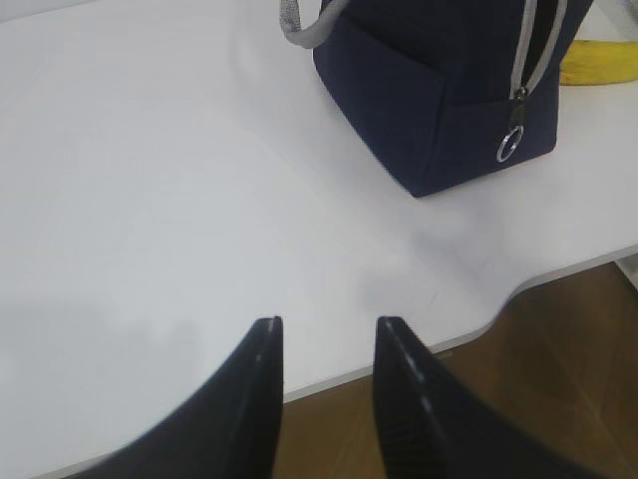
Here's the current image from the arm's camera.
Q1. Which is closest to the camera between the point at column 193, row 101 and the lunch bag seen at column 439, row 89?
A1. the lunch bag seen at column 439, row 89

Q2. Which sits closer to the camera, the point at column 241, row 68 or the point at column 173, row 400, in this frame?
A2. the point at column 173, row 400

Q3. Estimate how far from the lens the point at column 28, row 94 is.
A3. 0.549 m

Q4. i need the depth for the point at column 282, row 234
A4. 0.412 m

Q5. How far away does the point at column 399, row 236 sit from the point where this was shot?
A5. 0.402 m

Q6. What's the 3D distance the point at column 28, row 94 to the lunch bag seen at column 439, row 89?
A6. 0.460 m

